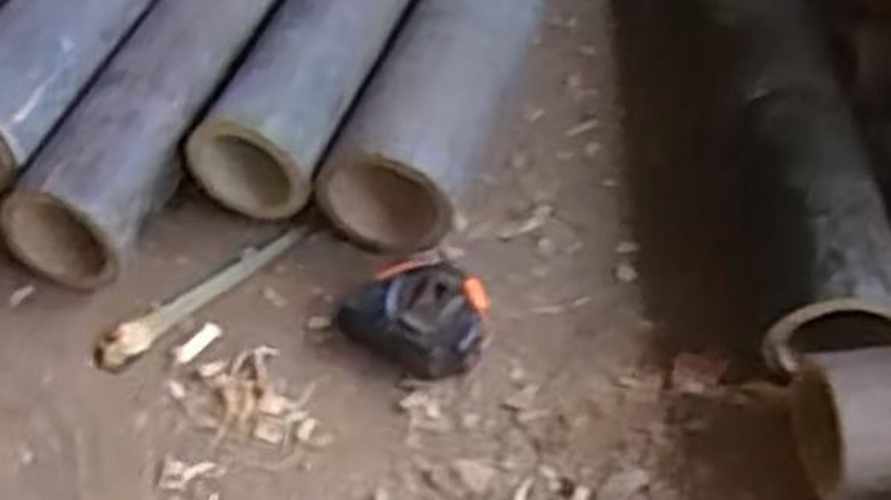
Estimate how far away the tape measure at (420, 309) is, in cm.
68.1
